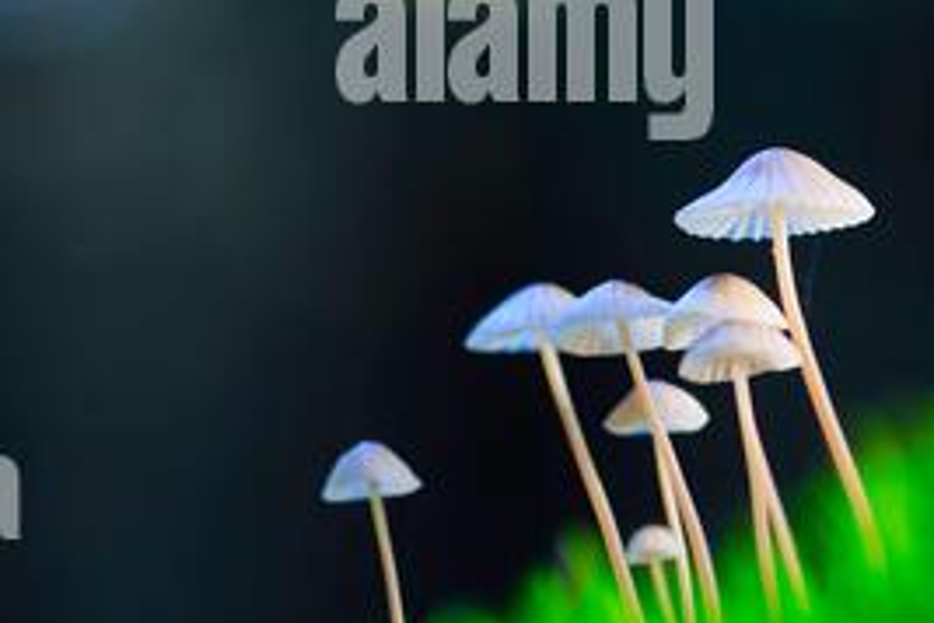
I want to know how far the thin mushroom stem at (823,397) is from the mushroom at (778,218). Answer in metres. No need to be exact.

0.02

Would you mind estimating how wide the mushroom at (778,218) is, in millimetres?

18

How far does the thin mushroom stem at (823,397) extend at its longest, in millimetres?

36

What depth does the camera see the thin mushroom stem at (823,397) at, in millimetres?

256

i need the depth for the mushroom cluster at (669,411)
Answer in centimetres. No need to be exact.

26

